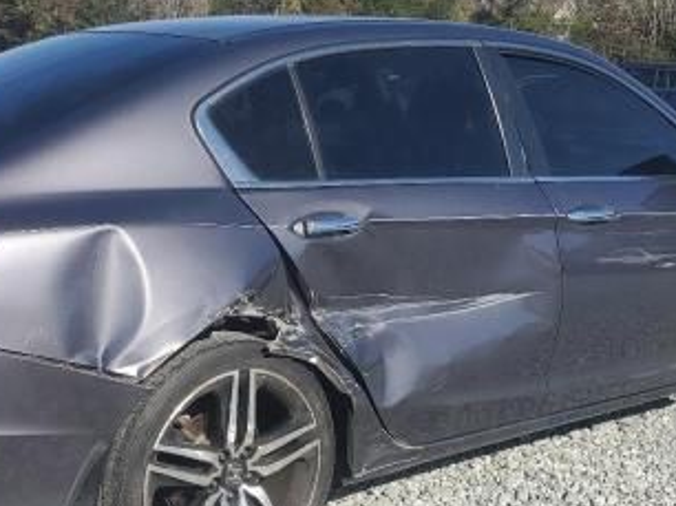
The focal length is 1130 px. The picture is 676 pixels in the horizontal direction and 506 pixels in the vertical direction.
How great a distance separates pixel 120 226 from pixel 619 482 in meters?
2.21

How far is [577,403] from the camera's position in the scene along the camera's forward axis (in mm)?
3981

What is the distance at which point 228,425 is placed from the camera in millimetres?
3018

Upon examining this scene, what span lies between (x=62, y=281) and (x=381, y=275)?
3.25ft

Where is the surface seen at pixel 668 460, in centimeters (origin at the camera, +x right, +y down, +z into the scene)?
(125, 79, 432)

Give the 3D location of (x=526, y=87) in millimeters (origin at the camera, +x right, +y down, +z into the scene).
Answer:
(647, -568, 3945)

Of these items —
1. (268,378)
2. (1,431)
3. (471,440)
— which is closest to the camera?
(1,431)

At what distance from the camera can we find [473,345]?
352cm

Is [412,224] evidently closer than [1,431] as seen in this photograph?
No

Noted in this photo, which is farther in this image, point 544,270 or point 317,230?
point 544,270

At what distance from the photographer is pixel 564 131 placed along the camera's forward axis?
4.01 meters

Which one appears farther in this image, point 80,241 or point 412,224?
point 412,224

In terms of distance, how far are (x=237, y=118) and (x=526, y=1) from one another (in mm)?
55971

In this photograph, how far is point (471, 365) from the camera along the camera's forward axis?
11.6 feet

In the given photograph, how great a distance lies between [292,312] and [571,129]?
1.47 m

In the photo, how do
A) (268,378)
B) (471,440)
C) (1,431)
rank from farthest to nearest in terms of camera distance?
1. (471,440)
2. (268,378)
3. (1,431)

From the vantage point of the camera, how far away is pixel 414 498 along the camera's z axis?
151 inches

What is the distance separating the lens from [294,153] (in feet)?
10.6

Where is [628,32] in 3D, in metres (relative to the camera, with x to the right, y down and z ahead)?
(12.97, -9.86, 51.65)

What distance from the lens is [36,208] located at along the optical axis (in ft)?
8.80

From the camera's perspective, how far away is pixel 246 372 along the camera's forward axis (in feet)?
9.86

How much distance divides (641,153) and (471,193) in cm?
103

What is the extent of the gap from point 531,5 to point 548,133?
2139 inches
